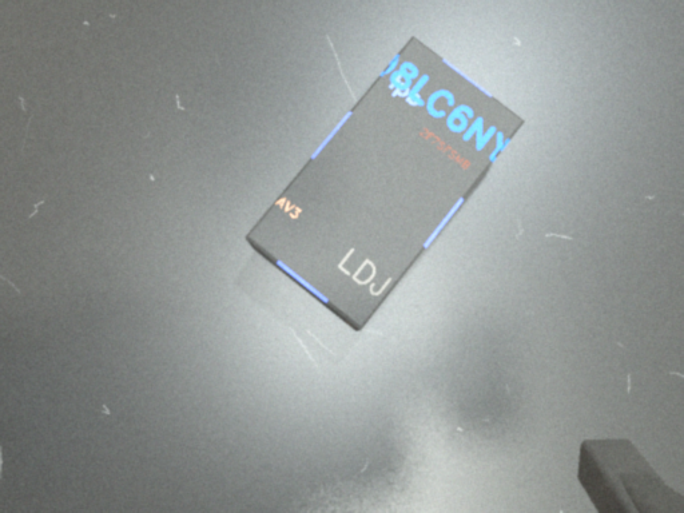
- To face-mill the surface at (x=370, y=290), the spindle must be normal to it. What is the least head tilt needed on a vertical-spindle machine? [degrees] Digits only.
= 0
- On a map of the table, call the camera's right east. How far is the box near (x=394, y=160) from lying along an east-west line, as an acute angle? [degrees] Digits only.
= 51
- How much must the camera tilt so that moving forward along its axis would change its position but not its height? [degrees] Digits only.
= 82
